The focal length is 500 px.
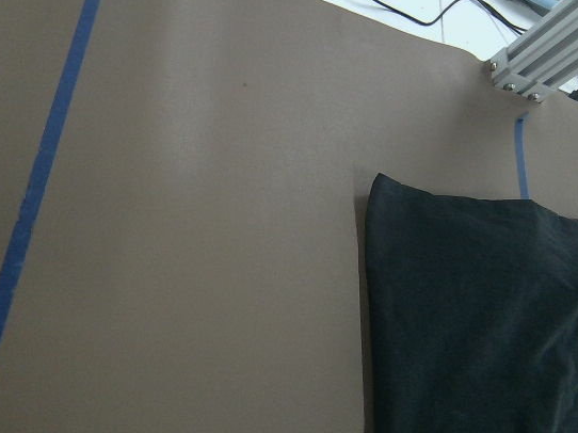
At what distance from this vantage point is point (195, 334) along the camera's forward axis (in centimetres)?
30.3

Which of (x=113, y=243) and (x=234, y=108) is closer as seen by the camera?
(x=113, y=243)

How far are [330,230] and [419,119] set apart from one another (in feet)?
0.492

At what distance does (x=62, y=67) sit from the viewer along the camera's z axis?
1.083 ft

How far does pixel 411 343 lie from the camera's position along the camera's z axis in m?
0.356

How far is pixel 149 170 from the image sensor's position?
32.9cm

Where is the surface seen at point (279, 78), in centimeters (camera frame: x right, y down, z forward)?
(-0.7, -11.1, 39.9)

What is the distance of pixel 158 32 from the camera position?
0.369m

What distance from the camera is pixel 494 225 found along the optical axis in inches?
16.77

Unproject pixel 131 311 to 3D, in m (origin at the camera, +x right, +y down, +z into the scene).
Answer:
(-0.094, 0.057, 0.294)

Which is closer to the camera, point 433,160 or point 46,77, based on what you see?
point 46,77

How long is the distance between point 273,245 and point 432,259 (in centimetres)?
13.1

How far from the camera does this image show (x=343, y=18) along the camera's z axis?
452mm

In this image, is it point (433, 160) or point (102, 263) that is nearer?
point (102, 263)

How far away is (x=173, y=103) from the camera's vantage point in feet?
1.160

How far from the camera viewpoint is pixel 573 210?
485mm

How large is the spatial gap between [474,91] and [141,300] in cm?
37.0

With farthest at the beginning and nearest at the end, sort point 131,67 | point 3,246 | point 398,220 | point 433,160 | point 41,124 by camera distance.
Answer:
point 433,160 → point 398,220 → point 131,67 → point 41,124 → point 3,246

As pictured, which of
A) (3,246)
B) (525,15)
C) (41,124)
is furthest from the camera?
(525,15)

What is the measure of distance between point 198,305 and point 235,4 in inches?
9.83

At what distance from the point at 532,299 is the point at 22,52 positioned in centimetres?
42.7

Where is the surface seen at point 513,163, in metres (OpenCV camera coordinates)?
(0.213, -0.050, 0.473)

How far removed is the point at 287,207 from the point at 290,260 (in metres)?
0.040
